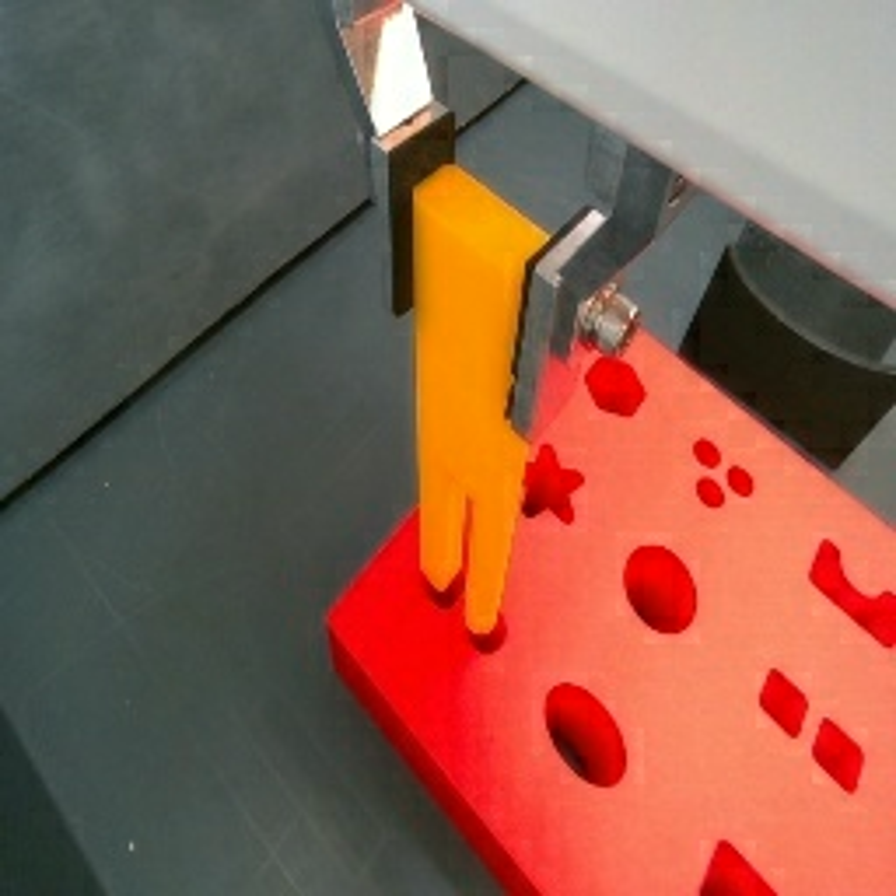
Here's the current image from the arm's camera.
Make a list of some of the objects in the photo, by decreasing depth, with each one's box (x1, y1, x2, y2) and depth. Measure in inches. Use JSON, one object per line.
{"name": "black cylinder", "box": [682, 228, 896, 469], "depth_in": 13.7}
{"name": "red board with holes", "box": [329, 336, 896, 896], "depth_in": 9.6}

